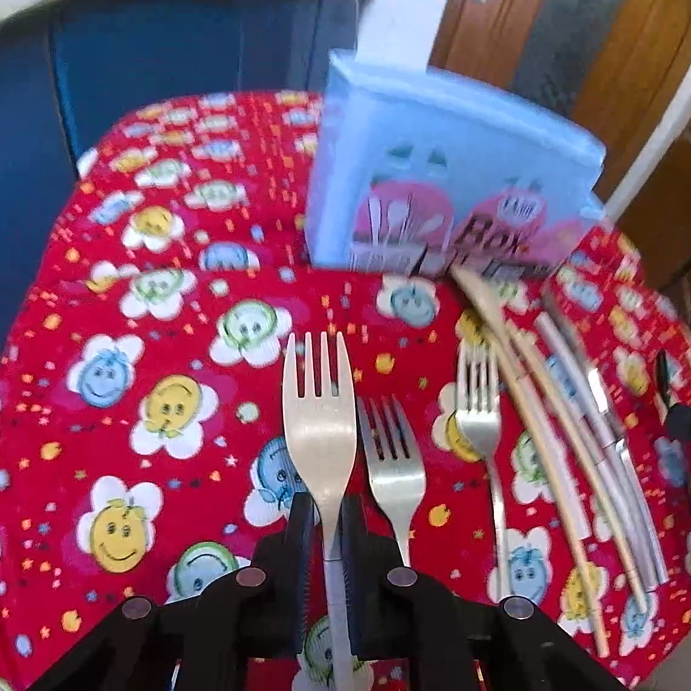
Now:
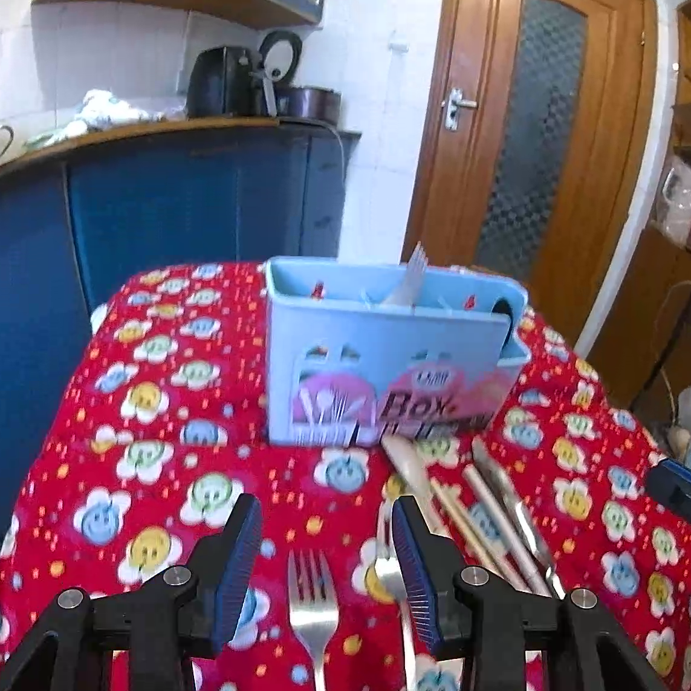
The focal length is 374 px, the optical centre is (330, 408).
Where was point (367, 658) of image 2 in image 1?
[455, 532]
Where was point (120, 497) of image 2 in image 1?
[128, 342]
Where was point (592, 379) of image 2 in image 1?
[634, 259]
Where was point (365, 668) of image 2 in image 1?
[453, 546]
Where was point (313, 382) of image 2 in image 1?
[387, 190]
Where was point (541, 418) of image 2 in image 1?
[595, 283]
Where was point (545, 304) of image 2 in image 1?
hidden
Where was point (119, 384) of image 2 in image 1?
[120, 213]
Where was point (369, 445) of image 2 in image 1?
[434, 276]
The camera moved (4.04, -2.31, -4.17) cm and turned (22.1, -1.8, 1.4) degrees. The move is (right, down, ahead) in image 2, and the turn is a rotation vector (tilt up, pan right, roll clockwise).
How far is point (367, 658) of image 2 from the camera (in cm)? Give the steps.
In image 1: (455, 532)
Lens distortion: too large to triangulate
Depth by eye ≈ 15.5 cm
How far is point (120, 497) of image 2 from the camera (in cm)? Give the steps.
In image 1: (128, 342)
Lens distortion: too large to triangulate
Depth by eye ≈ 20.4 cm
